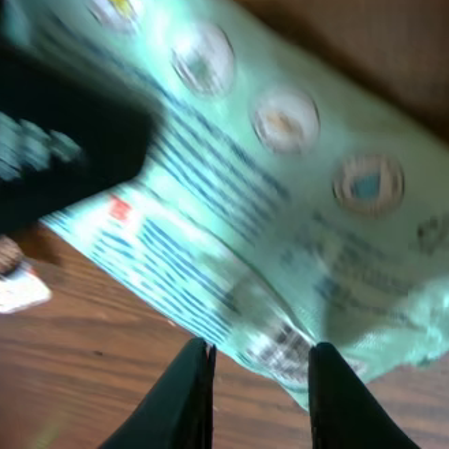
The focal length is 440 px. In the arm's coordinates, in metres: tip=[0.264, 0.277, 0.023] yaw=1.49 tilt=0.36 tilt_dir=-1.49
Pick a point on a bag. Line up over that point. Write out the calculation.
Bag: at (306, 229)
Going straight down, the gripper lands at: (293, 320)
Offset right in the image ≈ 0.002 m
Offset up in the image ≈ 0.023 m
Image right, in the arm's axes = (cos(yaw), sin(yaw)) = (cos(1.49), sin(1.49)) = (0.081, 0.997)
Image up, in the arm's axes = (-sin(yaw), cos(yaw)) = (-0.997, 0.081)
Move = offset right * image right + offset up * image up = 0.002 * (0.081, 0.997) + 0.023 * (-0.997, 0.081) = (-0.023, 0.004) m
Target = tip + move = (0.264, 0.277) + (-0.023, 0.004) = (0.241, 0.281) m
Length of the move = sqrt((-0.023)^2 + 0.004^2) = 0.023 m
Lined up already (within 0.02 m)? 0.023 >= 0.02, so no
